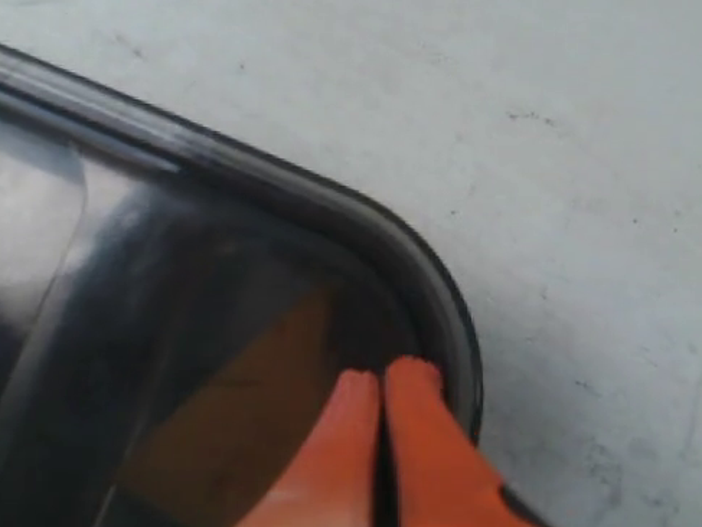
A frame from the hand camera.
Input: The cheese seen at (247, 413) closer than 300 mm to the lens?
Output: Yes
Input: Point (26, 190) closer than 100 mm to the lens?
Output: No
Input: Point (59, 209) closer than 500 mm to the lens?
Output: Yes
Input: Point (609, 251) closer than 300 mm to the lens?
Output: Yes
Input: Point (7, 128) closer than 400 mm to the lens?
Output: Yes
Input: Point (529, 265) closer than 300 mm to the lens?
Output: Yes
